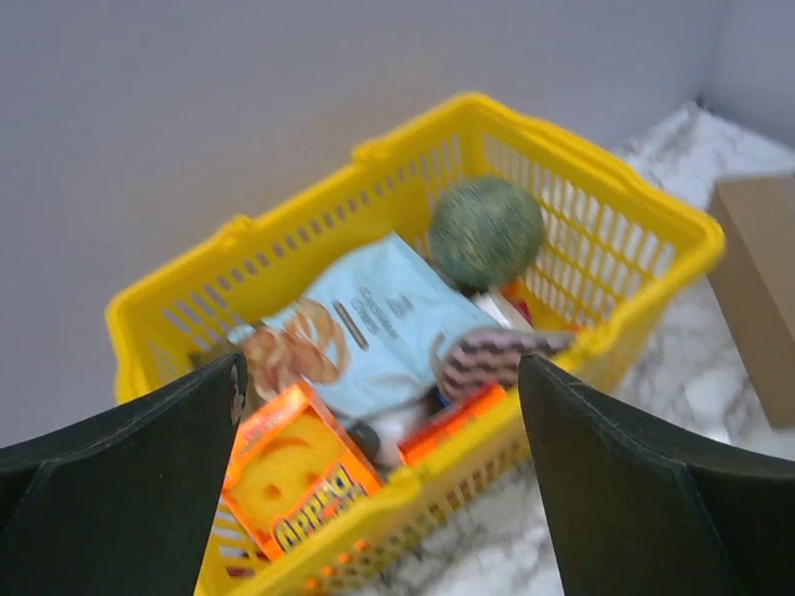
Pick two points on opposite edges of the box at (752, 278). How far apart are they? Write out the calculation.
Physical span ≈ 23.2 cm
Edge pixels: (752, 178), (752, 381)
Span in pixels = 381 − 178 = 203 px
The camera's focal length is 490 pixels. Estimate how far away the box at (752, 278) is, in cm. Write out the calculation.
Distance from the camera = focal length × physical span ÷ span in pixels = 490 × 23.2 ÷ 203 = 56.0 cm
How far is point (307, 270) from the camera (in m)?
0.545
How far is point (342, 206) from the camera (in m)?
0.522
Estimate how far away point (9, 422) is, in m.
0.554
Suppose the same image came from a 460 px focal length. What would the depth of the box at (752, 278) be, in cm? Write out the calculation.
Distance from the camera = focal length × physical span ÷ span in pixels = 460 × 23.2 ÷ 203 = 52.6 cm
